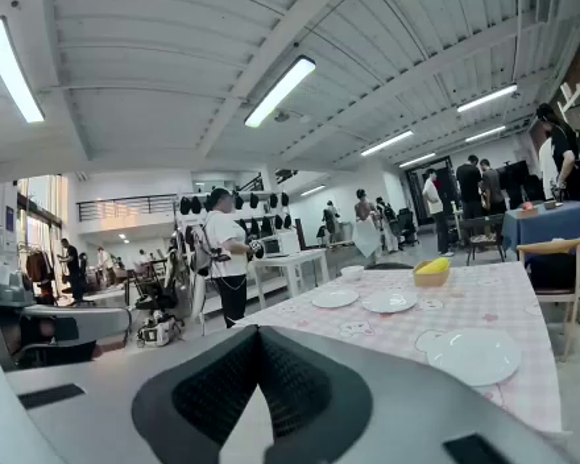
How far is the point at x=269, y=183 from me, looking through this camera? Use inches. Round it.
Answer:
184 in.
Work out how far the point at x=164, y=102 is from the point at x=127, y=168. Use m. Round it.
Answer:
1.64 m.
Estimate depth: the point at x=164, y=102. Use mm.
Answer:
2153 mm.
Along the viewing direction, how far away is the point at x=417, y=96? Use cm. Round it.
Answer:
333 cm.
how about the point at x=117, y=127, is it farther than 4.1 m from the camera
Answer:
No.
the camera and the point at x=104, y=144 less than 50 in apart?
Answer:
No.
